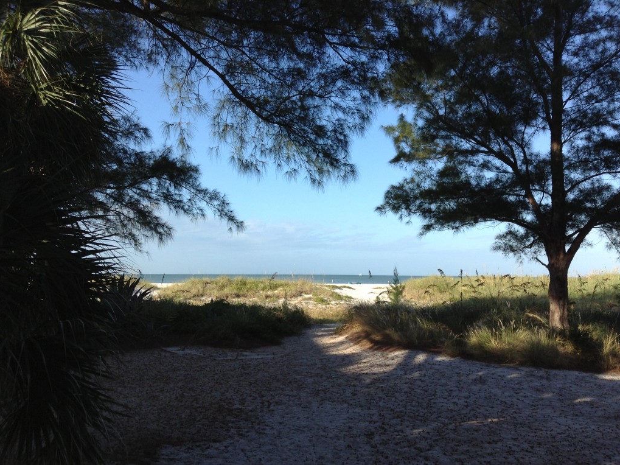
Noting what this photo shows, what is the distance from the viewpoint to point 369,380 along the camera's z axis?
19.4ft

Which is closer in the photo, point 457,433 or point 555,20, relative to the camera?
point 457,433

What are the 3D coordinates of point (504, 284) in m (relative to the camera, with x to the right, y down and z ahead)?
(6.18, 1.66, 14.94)

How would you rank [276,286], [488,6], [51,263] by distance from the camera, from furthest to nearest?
[276,286]
[488,6]
[51,263]

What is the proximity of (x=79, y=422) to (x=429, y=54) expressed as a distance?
507 cm

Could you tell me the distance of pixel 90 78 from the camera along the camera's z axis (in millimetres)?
3765

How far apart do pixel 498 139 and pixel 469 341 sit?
129 inches

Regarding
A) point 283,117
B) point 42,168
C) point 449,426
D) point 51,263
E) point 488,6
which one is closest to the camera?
point 51,263

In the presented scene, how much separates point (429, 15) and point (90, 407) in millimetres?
5412

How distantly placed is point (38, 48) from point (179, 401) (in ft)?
11.8

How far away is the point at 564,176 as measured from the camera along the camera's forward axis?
7.51 meters

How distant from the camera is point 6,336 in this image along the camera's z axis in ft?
8.15

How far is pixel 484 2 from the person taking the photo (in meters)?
6.67

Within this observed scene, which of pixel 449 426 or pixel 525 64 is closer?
pixel 449 426

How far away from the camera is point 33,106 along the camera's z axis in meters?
3.46

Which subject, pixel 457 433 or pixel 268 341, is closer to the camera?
pixel 457 433

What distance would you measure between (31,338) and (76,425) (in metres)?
0.56

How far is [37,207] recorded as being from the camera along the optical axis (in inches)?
103

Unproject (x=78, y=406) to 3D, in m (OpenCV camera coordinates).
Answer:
(-1.32, 0.99, 2.67)

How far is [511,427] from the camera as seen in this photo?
165 inches

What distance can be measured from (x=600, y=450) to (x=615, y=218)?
4.20m

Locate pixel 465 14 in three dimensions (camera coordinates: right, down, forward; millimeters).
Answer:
(2378, -3334, 7193)

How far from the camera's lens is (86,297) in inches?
110
